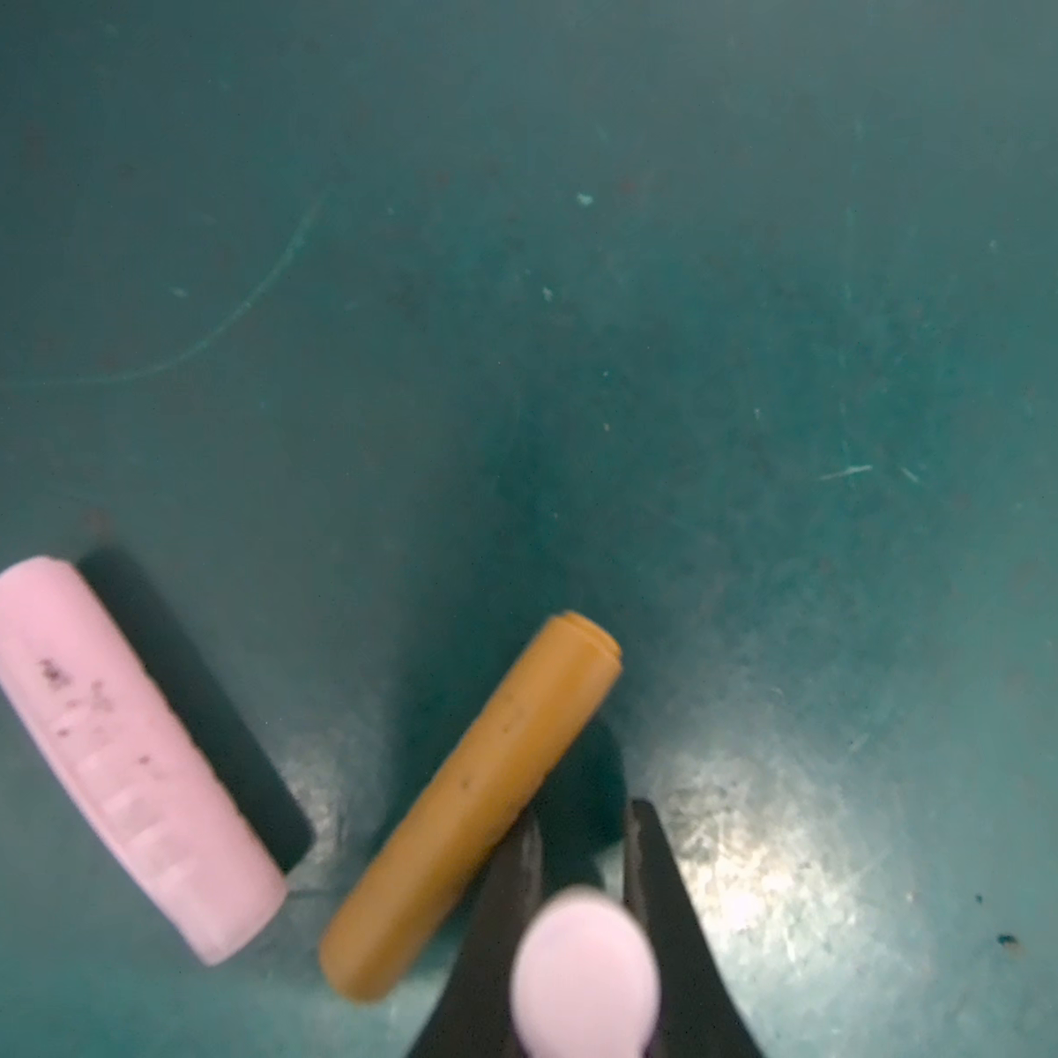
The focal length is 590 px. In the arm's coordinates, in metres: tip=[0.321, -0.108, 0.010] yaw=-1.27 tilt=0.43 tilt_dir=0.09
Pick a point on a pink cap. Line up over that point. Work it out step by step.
Pink cap: pixel (586, 975)
Spot straight below the gripper: (562, 824)
Error right in the picture ≈ -0.001 m
Error up in the picture ≈ 0.008 m (as if seen from straight overhead; perspective puts the point's pixel below the landing spot)
Picture right, in the arm's axes = (cos(yaw), sin(yaw)) = (cos(-1.27), sin(-1.27)) = (0.296, -0.955)
Picture up, in the arm's axes = (-sin(yaw), cos(yaw)) = (0.955, 0.296)
Move = error right * picture right + error up * picture up = -0.001 * (0.296, -0.955) + 0.008 * (0.955, 0.296) = (0.007, 0.003) m
Goal = tip + move = (0.321, -0.108) + (0.007, 0.003) = (0.328, -0.105) m
Length of the move = sqrt(0.007^2 + 0.003^2) = 0.008 m
Lined up to begin with (within 0.02 m)? 0.008 < 0.02, so yes
